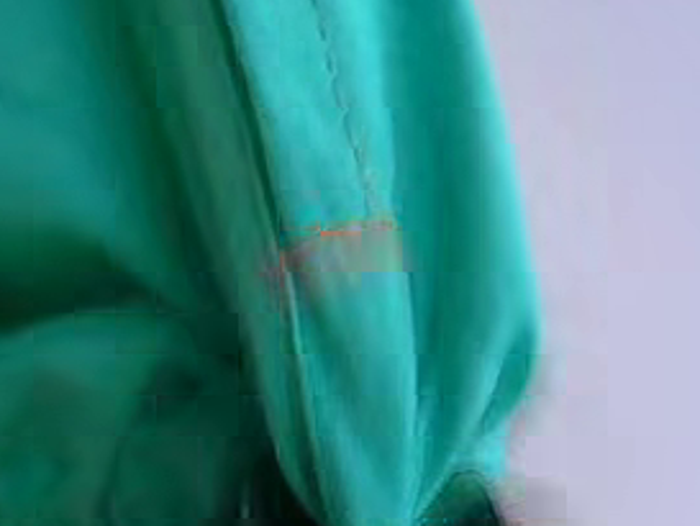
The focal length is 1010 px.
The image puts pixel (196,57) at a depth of 8.1 centimetres.
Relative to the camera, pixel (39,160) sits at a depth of 9.4 centimetres.
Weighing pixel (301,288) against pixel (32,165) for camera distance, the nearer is pixel (301,288).
